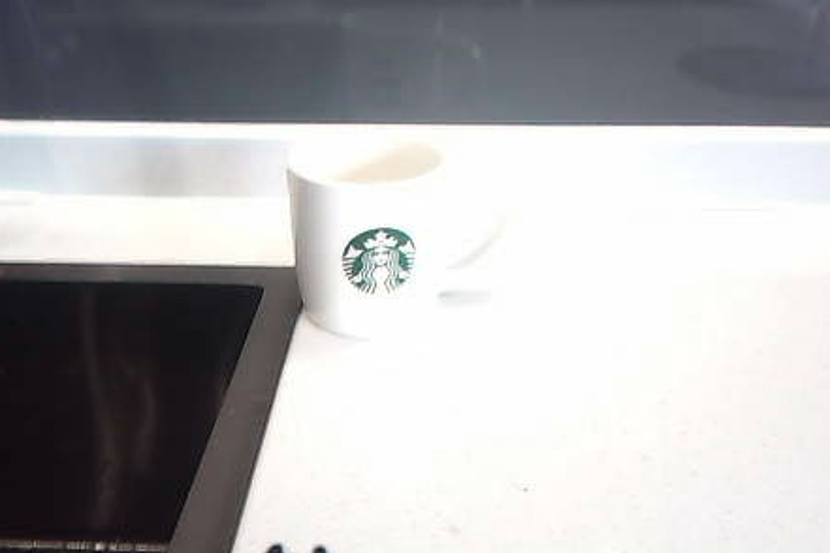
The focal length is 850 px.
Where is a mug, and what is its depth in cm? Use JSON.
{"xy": [373, 205], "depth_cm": 42.3}
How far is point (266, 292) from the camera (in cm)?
50.0
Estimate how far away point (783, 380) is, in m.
0.42
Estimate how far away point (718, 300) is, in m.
0.49
